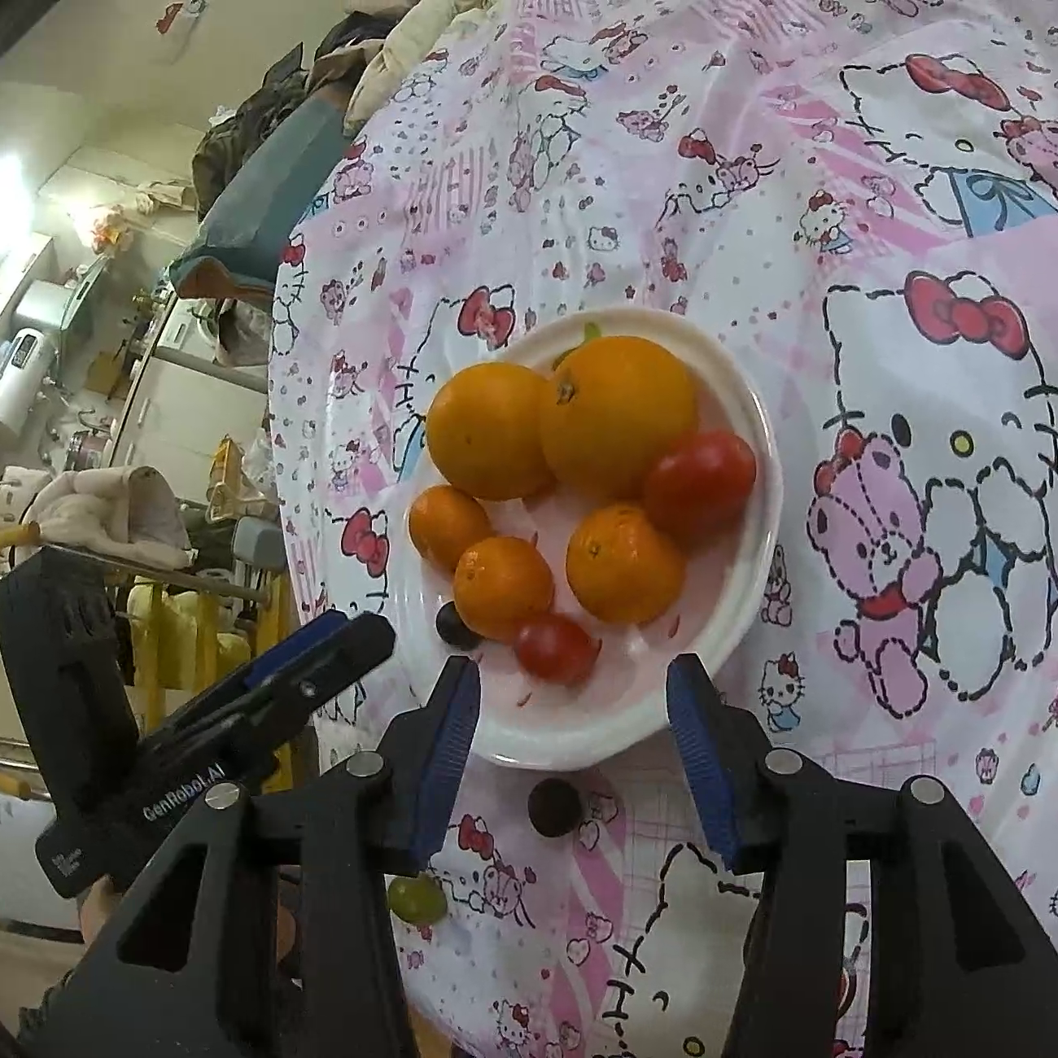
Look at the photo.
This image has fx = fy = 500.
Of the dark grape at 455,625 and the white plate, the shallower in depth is the white plate.
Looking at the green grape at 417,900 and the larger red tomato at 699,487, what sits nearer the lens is the larger red tomato.
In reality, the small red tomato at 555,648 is 3.3 centimeters wide.
